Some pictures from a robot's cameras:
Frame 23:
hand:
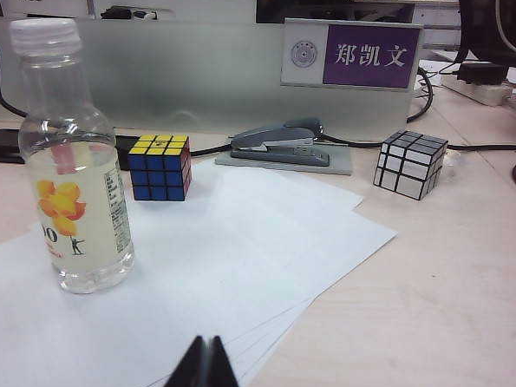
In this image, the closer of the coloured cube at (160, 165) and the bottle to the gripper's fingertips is the bottle.
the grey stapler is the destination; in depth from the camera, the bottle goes farther
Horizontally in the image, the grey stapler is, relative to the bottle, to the right.
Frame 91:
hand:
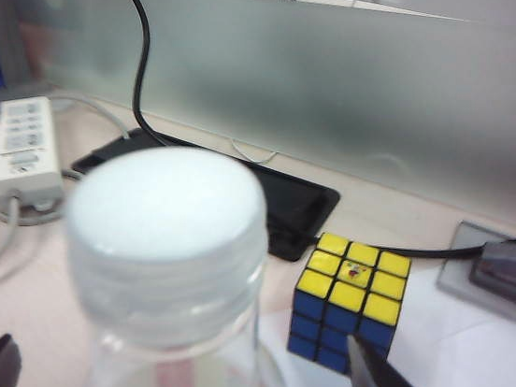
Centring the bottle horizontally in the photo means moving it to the right.
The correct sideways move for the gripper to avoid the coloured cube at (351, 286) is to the left.
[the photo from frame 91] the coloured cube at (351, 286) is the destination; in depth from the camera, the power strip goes closer
